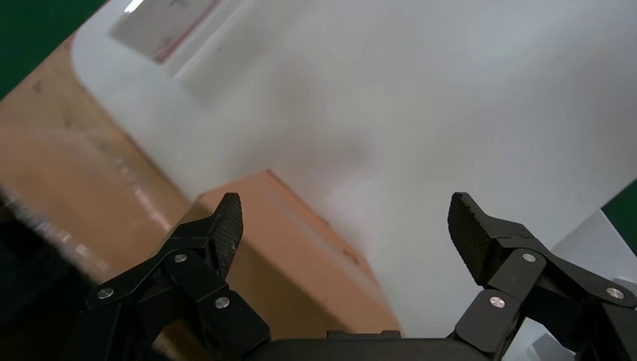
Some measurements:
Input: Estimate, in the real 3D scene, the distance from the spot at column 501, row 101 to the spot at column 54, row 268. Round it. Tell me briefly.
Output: About 57cm apart.
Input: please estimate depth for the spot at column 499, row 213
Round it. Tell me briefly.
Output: Approximately 46cm.
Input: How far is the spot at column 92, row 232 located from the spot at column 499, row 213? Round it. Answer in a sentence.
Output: They're about 47cm apart.
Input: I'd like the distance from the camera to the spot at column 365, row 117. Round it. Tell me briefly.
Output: Around 41cm.
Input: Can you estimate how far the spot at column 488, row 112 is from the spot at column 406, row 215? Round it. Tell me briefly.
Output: Best guess: 17cm.
